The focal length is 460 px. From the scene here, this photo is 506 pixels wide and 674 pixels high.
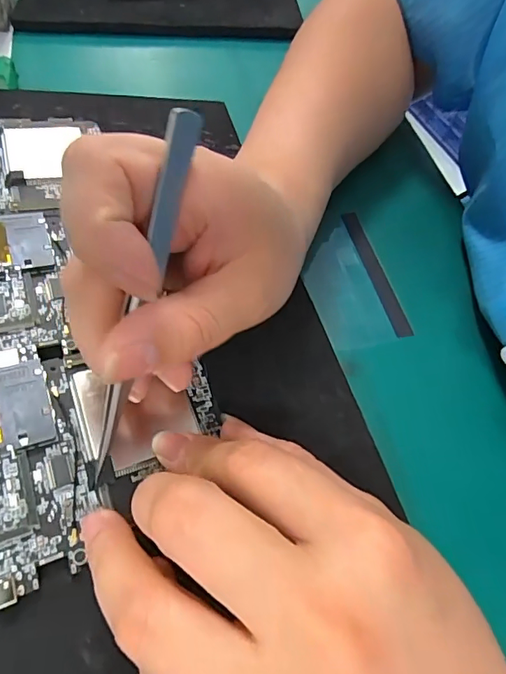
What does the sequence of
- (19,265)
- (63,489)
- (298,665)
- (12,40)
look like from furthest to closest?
(12,40), (19,265), (63,489), (298,665)

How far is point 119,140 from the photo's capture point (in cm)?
11.2

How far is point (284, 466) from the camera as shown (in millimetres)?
141

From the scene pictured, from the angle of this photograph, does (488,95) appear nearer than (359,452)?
No

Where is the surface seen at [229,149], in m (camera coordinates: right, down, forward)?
(-0.016, -0.121, 0.286)

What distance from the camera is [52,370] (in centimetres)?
17.9

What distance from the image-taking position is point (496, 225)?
26.1 cm

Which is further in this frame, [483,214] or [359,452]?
[483,214]

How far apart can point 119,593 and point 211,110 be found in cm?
28.6

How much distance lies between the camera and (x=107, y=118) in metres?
0.266

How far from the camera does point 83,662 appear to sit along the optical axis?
0.473ft

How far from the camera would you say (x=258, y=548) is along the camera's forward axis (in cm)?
11.5

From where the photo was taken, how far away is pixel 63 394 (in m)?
0.175

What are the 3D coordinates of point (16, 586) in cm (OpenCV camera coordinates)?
(-7.2, 7.5, 14.4)

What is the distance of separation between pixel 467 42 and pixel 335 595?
0.283 metres

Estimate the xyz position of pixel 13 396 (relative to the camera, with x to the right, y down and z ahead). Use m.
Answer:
(-0.087, 0.021, 0.165)

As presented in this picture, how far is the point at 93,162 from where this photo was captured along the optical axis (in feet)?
0.355

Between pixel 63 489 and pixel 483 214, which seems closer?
pixel 63 489

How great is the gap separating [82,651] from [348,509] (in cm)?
9.1

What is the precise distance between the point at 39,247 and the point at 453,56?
10.02 inches

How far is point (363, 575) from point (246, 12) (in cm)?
43.0

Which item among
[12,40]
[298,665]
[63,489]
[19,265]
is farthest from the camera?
[12,40]

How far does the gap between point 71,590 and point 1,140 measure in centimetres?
21.2
